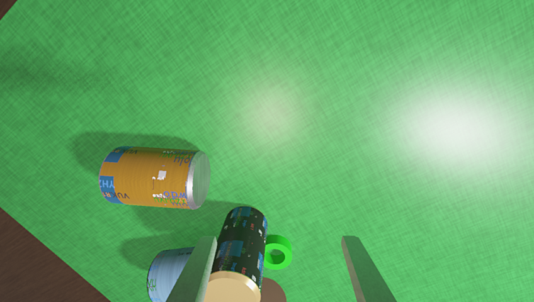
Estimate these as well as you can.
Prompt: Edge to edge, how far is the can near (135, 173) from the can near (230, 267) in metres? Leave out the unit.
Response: 0.044

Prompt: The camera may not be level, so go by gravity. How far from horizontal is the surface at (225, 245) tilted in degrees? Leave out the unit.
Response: 90

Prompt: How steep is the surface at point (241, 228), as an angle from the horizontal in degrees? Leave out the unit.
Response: 90

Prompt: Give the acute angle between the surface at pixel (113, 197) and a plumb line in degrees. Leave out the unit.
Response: 69

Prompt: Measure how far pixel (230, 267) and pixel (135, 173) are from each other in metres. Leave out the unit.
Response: 0.146

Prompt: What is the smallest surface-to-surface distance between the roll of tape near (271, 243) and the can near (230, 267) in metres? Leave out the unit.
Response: 0.007

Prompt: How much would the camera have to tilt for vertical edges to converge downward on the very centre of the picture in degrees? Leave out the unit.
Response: 21

